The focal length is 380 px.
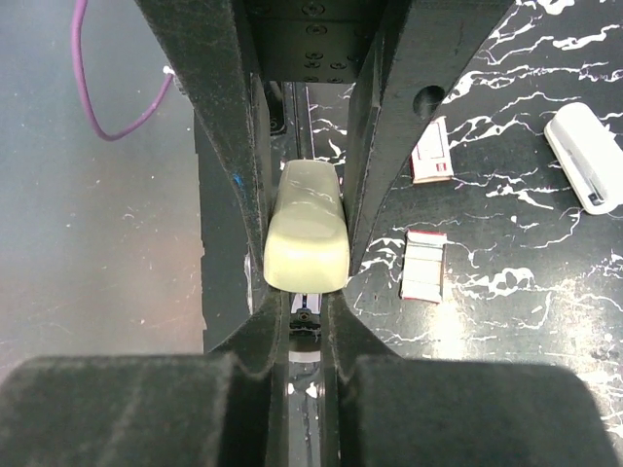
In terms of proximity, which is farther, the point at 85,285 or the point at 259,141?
the point at 85,285

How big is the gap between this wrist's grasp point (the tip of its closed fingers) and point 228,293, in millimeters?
284

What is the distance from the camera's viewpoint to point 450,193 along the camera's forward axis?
399 mm

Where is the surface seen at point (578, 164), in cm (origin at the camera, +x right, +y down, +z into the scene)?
(25.4, -6.9, 35.9)

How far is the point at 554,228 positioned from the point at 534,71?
17.4cm

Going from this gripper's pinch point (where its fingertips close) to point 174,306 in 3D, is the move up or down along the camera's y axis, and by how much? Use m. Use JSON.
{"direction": "down", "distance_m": 0.057}

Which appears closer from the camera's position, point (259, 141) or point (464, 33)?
point (464, 33)

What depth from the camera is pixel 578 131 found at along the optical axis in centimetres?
35.2

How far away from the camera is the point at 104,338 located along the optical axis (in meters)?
0.429

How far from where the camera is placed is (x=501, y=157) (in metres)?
0.398

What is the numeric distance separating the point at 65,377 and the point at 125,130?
46.7 centimetres

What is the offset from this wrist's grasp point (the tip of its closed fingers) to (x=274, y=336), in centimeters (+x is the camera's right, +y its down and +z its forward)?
(-0.7, 0.3, -6.0)

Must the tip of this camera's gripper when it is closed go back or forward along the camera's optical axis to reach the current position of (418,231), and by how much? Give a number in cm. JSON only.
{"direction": "forward", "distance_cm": 24.1}

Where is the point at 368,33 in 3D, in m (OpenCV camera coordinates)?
(0.017, -0.063, 0.117)

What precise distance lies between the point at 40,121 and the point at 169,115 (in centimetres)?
18.8

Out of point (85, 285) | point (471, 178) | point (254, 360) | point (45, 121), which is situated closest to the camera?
point (254, 360)

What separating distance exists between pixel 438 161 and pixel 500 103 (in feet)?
0.326

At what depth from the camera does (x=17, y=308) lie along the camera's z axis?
455mm

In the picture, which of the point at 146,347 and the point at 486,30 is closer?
the point at 486,30

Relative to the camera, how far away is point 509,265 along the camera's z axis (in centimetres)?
37.6

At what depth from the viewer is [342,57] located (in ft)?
0.440

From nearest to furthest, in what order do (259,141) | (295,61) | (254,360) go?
(254,360) → (259,141) → (295,61)

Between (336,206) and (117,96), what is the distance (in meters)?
0.465

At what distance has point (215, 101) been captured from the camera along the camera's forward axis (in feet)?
0.330

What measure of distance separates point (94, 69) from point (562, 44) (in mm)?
569

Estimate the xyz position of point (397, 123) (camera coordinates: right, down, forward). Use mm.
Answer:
(24, -32, 105)

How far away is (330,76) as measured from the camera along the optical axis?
0.150 metres
